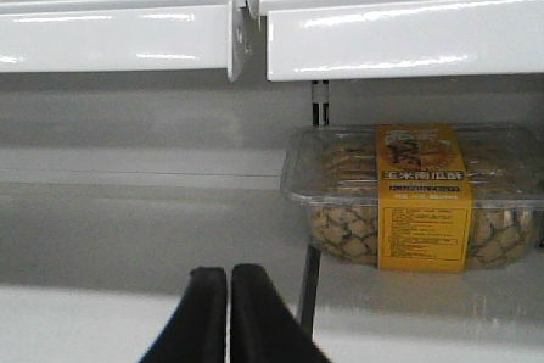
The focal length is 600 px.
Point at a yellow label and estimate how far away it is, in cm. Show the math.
Position in the image: (425, 196)
Edges: (379, 198), (472, 196)
Size in the image = √((472 − 379)² + (198 − 196)²) = 93 px
True size ≈ 7.4 cm
Depth = focal length × true size ÷ size in the image = 600 × 7.4 ÷ 93 = 47.7 cm
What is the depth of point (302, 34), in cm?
24.6
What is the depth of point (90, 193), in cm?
73.8
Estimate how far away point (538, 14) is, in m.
0.220
